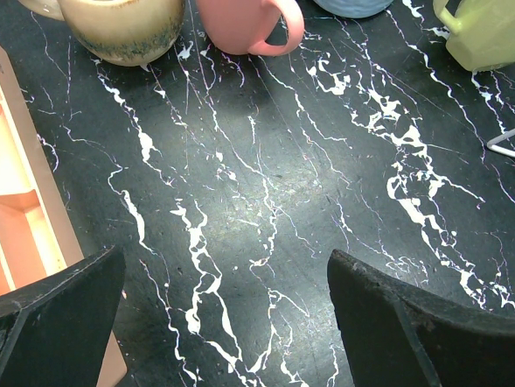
If the pink mug @ x=238, y=25 and the yellow-green mug @ x=481, y=43 exchange spots in this image, where does the pink mug @ x=238, y=25 sit relative to the yellow-green mug @ x=481, y=43, left or right?
a) left b) right
b)

To line the pink mug @ x=238, y=25 up vertically with the yellow-green mug @ x=481, y=43 in the picture, must the pink mug @ x=238, y=25 slide to the right?
a) no b) yes
b)

